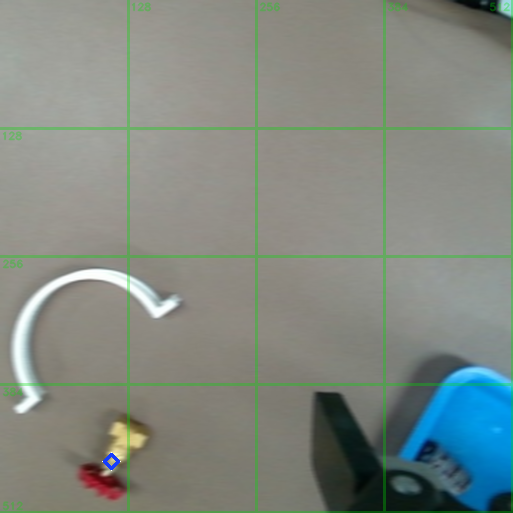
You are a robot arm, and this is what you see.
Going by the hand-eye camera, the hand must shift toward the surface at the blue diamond down.
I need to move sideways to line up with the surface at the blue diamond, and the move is 6.4 cm to the left.
